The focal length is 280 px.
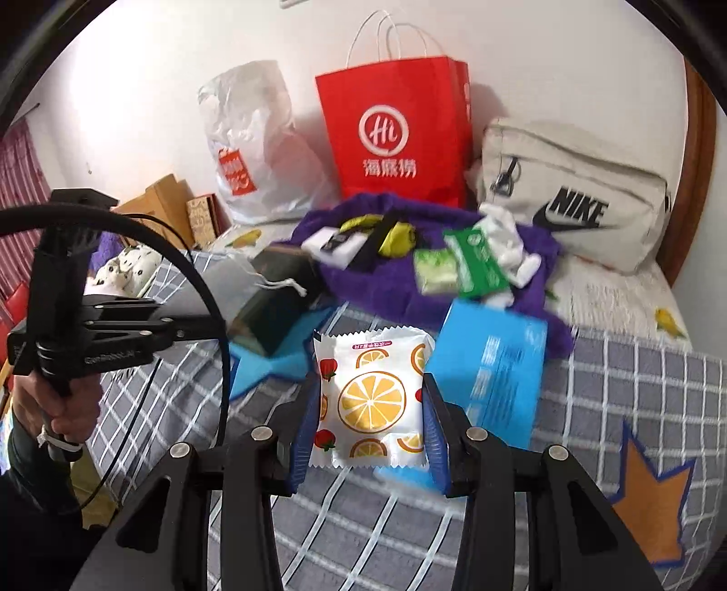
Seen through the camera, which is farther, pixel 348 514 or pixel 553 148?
pixel 553 148

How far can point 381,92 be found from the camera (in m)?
0.326

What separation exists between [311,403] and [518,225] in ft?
1.245

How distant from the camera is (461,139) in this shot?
352 mm

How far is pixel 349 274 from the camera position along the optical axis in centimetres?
30.8

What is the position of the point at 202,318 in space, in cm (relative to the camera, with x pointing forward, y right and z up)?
(16.8, -11.5, -0.6)

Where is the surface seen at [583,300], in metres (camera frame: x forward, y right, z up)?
(0.279, 0.271, 0.012)

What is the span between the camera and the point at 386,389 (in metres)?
0.109

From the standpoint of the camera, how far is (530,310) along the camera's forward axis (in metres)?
0.237

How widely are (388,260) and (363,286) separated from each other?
0.292 feet

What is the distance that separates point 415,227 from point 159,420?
44.3 centimetres

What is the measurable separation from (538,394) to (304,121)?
2.135 ft

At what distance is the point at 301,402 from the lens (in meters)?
0.093

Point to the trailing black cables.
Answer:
(200, 291)

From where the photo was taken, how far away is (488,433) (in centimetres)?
7.5

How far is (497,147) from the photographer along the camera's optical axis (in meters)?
0.337

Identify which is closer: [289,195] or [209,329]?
[209,329]

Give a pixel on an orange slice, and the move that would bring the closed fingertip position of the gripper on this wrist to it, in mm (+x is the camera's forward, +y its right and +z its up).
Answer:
(373, 395), offset (-20, 0, 2)
